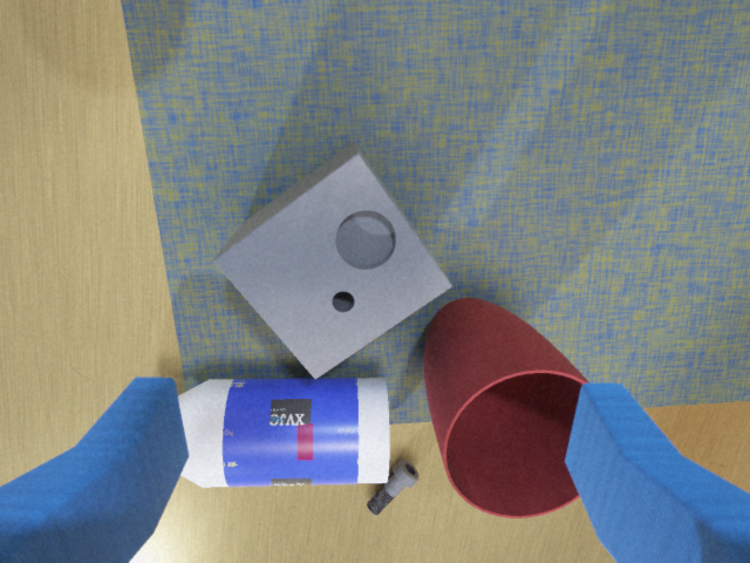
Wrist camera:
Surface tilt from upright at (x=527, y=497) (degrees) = 0
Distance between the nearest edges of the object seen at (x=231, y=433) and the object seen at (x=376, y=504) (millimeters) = 19
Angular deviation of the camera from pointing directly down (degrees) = 19
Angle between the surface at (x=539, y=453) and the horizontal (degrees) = 88
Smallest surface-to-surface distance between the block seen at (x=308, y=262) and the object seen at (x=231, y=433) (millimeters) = 27
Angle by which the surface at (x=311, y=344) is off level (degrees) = 0
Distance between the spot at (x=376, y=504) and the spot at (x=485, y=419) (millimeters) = 99
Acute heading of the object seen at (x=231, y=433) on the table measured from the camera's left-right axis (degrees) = 1
